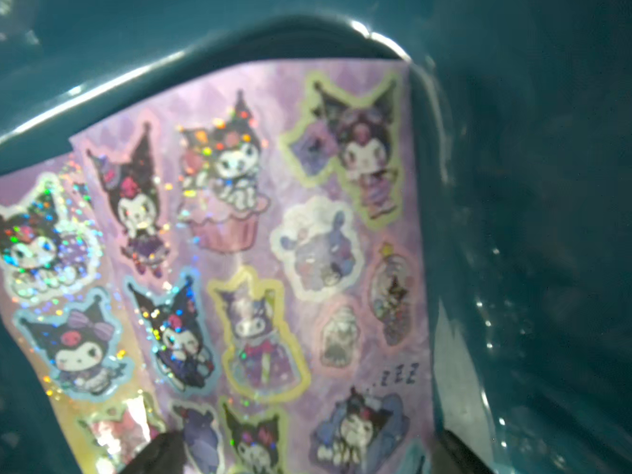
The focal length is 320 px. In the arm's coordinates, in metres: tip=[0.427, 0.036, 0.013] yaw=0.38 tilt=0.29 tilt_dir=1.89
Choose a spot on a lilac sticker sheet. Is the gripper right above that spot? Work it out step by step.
Lilac sticker sheet: pixel (250, 178)
Spot straight below the gripper: (307, 447)
Offset right in the image ≈ -0.013 m
Offset up in the image ≈ 0.071 m
Image right, in the arm's axes = (cos(yaw), sin(yaw)) = (cos(0.38), sin(0.38)) = (0.929, 0.371)
Image up, in the arm's axes = (-sin(yaw), cos(yaw)) = (-0.371, 0.929)
Move = offset right * image right + offset up * image up = -0.013 * (0.929, 0.371) + 0.071 * (-0.371, 0.929) = (-0.038, 0.061) m
New position = tip + move = (0.427, 0.036) + (-0.038, 0.061) = (0.389, 0.097) m
Length of the move = sqrt((-0.038)^2 + 0.061^2) = 0.072 m
Lined up (within 0.02 m)? 0.072 >= 0.02, so no
